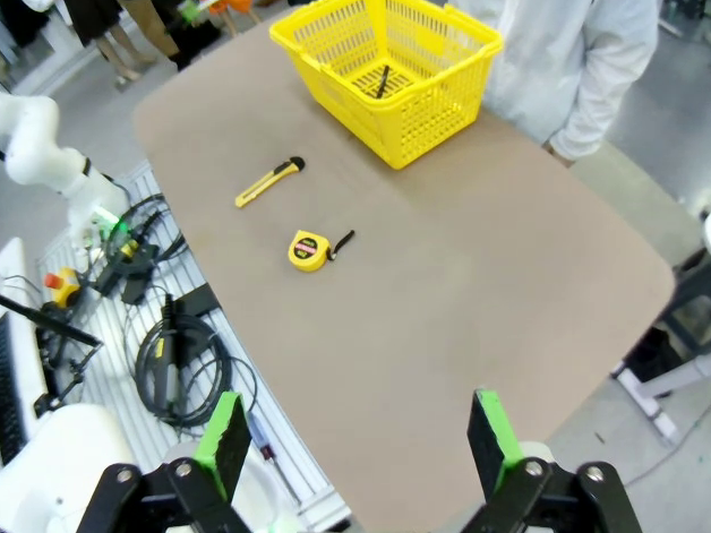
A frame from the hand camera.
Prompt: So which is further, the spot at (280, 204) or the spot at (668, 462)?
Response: The spot at (668, 462).

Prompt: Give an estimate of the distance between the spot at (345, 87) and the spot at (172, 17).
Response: 101.9 inches.

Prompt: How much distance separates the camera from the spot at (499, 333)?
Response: 21.0 inches.

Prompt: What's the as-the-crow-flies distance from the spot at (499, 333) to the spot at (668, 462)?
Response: 49.2 inches.

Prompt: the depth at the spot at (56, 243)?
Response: 40.0 inches.

